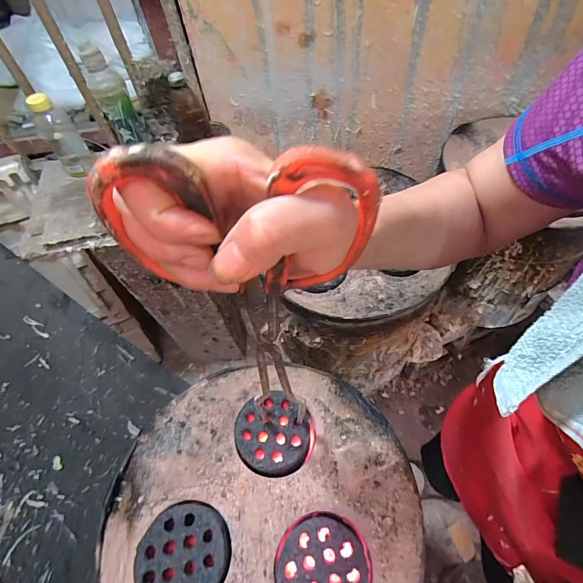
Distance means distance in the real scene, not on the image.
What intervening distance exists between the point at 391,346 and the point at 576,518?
0.360 meters

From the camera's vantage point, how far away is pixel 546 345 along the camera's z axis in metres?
0.226

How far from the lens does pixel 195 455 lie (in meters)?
0.476

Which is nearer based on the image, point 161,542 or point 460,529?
point 161,542

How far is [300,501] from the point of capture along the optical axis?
45.0 centimetres

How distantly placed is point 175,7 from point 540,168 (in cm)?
76.2

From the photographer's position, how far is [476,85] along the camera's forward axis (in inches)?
35.22

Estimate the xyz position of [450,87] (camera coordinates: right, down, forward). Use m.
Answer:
(0.415, -0.532, 0.889)

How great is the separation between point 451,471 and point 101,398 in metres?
0.723

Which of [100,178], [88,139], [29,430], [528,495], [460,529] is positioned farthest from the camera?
[460,529]

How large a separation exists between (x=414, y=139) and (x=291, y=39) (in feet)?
1.467

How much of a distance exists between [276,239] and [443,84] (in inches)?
39.01

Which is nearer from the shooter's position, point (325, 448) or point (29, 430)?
point (325, 448)

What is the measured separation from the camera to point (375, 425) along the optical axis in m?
0.471

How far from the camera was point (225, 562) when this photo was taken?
42.2 cm

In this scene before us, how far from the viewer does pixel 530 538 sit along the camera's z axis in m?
0.481

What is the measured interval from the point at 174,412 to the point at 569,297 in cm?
45.9

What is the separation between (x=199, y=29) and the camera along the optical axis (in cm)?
73.5

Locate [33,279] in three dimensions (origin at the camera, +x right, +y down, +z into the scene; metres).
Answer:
(-0.436, -0.022, 0.642)

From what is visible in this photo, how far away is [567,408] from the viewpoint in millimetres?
239

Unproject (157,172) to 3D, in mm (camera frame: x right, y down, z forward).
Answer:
(-50, -46, 138)

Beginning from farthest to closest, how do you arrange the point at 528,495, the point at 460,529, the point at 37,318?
the point at 460,529
the point at 37,318
the point at 528,495

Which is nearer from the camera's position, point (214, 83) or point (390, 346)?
point (390, 346)
